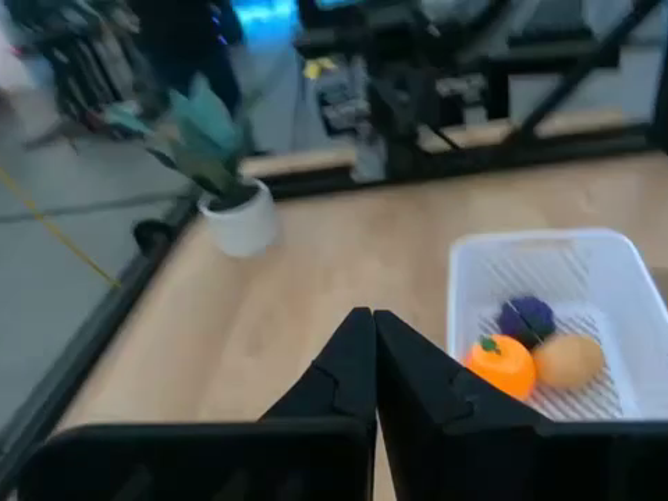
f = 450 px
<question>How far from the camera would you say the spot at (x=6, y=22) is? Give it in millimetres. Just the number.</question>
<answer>3642</answer>
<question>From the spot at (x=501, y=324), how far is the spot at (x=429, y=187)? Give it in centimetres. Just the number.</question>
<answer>32.3</answer>
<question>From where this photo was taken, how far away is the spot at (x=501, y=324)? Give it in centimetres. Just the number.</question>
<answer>41.1</answer>
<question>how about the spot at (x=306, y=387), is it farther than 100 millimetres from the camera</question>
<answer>No</answer>
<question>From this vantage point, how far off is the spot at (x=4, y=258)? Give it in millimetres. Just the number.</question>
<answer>2585</answer>
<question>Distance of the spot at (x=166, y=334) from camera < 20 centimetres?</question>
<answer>No</answer>
